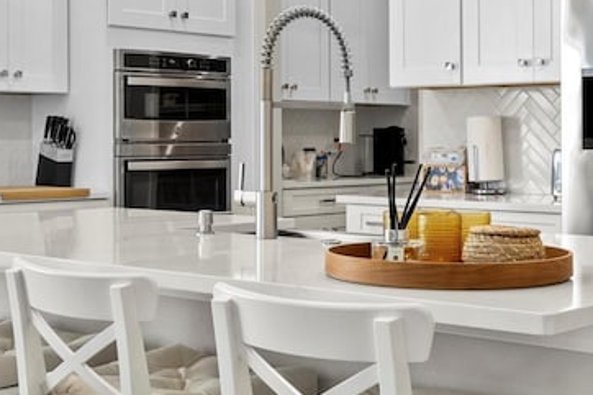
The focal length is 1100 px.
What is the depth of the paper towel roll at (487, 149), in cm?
506.6
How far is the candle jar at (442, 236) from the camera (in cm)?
211.1
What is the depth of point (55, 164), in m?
5.367
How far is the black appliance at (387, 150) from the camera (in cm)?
702.0
